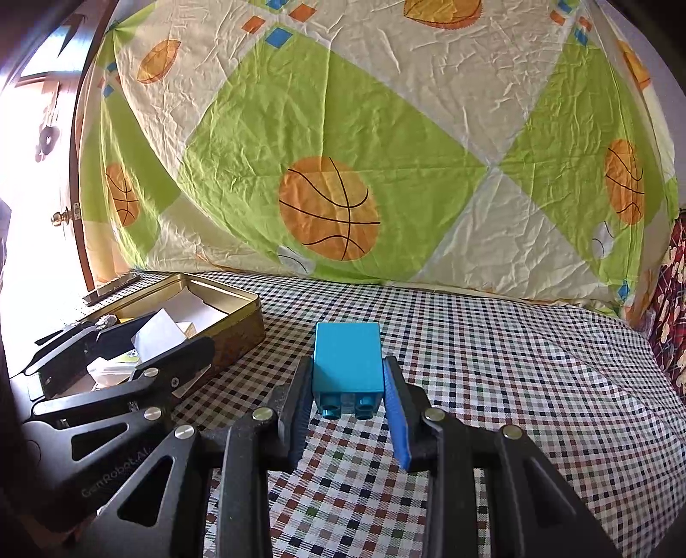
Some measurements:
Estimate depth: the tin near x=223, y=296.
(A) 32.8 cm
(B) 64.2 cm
(A)
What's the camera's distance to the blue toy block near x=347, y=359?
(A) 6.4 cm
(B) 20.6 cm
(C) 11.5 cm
(C)
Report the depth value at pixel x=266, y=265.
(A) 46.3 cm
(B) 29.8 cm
(A)
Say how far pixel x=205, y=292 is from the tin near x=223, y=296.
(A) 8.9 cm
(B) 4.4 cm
(B)
